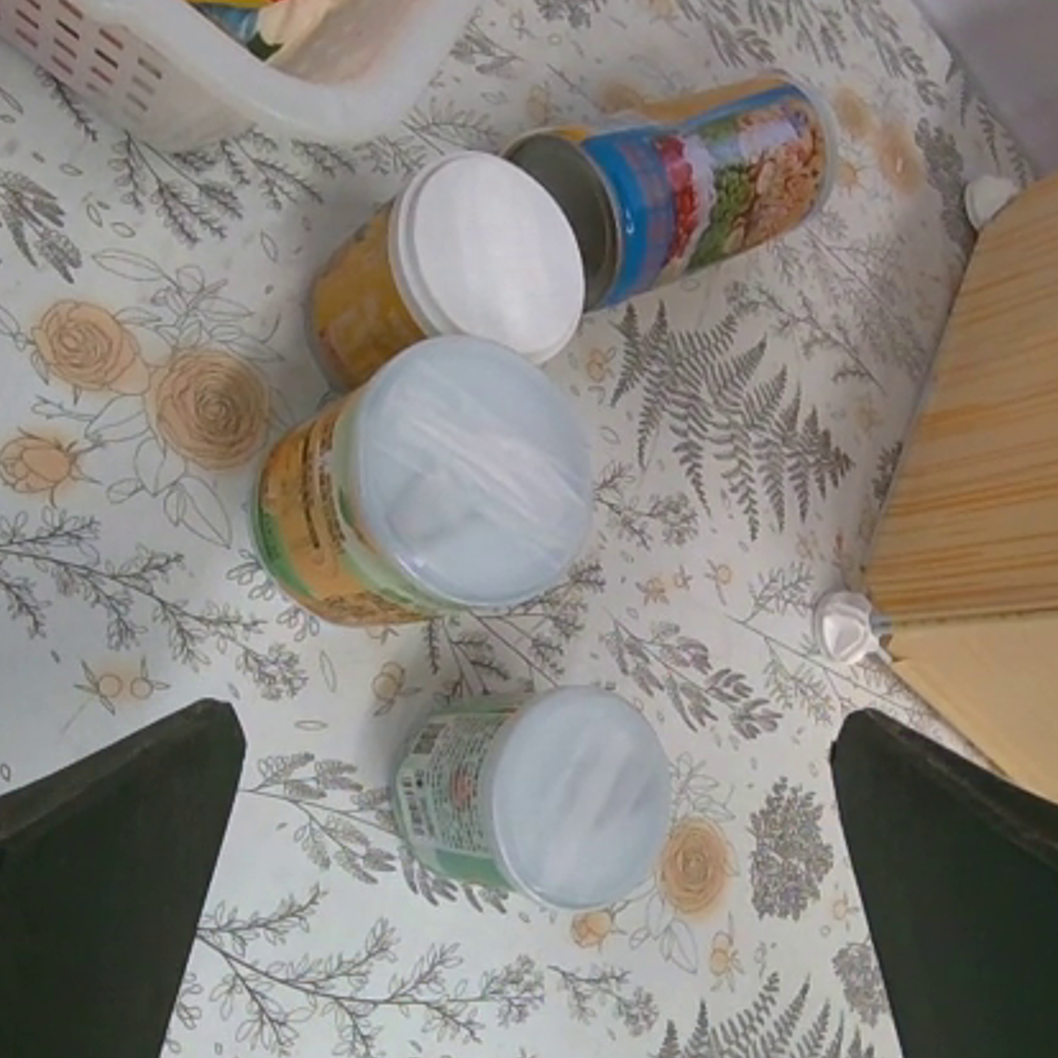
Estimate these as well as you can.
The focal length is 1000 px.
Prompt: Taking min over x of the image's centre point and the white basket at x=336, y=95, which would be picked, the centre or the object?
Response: the object

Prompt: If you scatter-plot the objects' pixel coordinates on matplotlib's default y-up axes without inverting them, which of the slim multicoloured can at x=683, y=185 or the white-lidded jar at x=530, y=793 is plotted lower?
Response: the slim multicoloured can

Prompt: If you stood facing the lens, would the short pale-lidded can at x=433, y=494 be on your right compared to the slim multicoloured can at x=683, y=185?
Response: yes

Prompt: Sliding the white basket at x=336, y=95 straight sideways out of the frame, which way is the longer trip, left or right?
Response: right

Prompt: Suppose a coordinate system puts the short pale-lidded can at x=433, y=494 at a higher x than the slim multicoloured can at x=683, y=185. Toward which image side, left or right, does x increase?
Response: left

